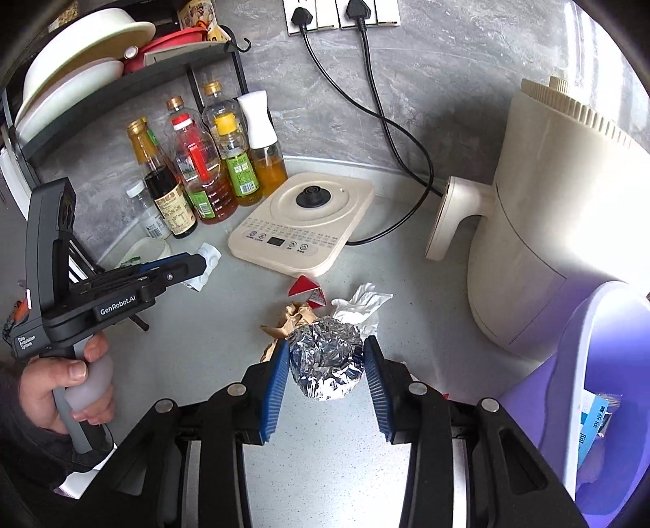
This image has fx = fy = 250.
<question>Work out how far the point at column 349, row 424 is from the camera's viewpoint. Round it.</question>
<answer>21 centimetres</answer>
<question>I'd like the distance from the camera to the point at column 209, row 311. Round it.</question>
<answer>31 centimetres</answer>
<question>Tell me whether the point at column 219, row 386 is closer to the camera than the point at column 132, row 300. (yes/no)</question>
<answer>no</answer>
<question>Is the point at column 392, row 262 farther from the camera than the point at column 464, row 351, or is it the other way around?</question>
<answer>the point at column 392, row 262</answer>
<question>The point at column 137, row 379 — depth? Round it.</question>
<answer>25 centimetres</answer>
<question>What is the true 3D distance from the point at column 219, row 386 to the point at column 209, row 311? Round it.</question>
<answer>11 centimetres</answer>
